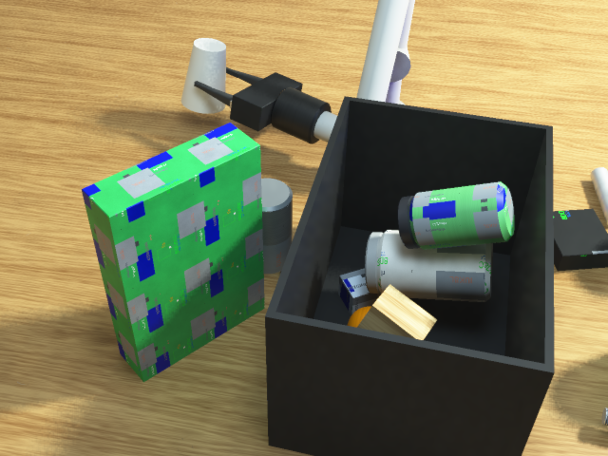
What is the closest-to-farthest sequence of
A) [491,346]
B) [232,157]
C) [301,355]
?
[301,355] < [232,157] < [491,346]

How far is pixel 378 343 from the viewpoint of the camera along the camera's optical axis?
68.9cm

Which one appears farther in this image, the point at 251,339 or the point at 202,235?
the point at 251,339

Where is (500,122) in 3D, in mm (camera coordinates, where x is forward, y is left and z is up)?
(937, -241, 130)

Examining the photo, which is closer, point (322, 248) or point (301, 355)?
point (301, 355)

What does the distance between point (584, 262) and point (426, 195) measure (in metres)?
0.32

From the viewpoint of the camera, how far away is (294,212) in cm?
113.9

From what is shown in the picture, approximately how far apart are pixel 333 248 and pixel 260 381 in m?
0.24

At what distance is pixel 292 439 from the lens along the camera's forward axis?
2.725 feet

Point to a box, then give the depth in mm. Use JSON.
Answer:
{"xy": [579, 240], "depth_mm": 1059}

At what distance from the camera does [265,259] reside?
1.02 m

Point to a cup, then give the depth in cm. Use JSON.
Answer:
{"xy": [207, 74], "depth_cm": 121.0}

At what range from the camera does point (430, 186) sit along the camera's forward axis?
1027 mm

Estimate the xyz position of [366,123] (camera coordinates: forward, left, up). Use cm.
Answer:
(98.4, -8.0, 13.4)

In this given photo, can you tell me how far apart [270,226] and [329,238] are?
0.268 feet

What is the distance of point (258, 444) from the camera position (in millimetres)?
852

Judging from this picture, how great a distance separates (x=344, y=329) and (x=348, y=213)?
1.372 feet

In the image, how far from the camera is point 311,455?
0.84 m

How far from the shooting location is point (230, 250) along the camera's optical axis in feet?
2.89
